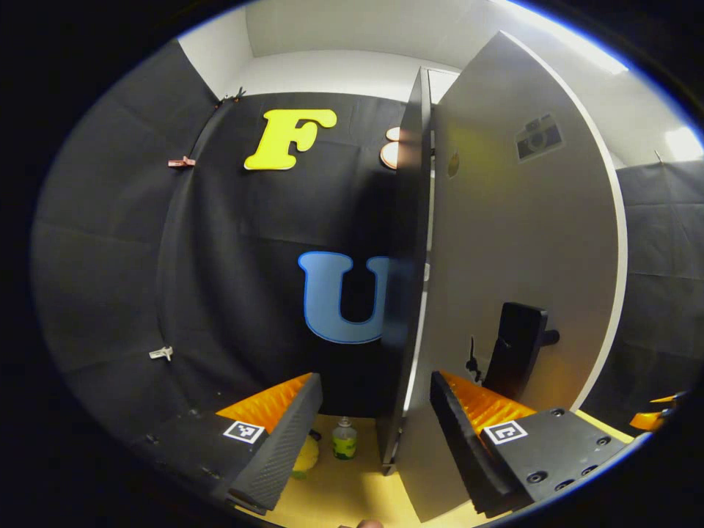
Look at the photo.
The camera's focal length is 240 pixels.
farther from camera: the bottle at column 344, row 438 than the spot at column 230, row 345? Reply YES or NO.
NO
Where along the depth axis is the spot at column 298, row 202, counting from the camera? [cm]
67.9 cm
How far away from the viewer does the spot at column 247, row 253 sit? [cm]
66.1 cm
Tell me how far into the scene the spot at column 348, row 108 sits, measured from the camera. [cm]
70.4 cm
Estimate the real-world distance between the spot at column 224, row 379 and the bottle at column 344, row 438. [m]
0.479 m
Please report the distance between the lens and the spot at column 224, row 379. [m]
0.635 m
